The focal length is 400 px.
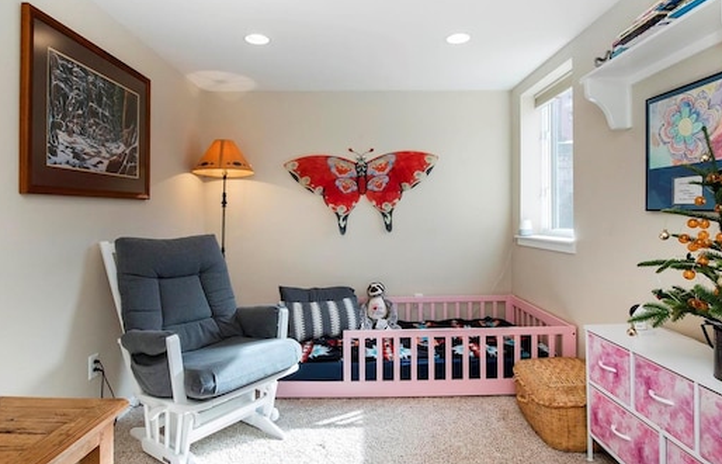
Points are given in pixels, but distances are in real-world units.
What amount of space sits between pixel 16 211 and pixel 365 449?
190 centimetres

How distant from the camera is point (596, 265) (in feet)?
7.42

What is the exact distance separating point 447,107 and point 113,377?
3.14 metres

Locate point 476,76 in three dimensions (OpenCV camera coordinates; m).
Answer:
(0.92, -1.21, 3.18)

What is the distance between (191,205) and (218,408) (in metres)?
1.81

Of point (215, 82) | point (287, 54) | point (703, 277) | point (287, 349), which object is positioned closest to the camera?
point (703, 277)

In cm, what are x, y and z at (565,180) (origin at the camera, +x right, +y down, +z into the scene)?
(152, -38, 294)

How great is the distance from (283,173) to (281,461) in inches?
91.4

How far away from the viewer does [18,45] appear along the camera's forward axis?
1.77m

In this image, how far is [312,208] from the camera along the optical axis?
3.56 m

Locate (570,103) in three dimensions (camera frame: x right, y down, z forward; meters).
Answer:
(1.50, -0.91, 2.84)

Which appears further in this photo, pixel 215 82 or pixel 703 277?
pixel 215 82

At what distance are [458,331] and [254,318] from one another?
1.26 meters

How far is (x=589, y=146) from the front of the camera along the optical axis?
2.35 m

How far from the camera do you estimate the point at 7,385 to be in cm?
170

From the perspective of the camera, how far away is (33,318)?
1.84 m

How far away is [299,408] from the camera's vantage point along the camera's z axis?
2.46m

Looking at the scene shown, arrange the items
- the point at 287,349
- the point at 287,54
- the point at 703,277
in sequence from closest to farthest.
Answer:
1. the point at 703,277
2. the point at 287,349
3. the point at 287,54

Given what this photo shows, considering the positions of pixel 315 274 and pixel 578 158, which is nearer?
pixel 578 158

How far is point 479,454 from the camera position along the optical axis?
190 centimetres

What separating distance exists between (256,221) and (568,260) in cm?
249

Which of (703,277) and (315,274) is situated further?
(315,274)

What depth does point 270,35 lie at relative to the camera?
99.0 inches
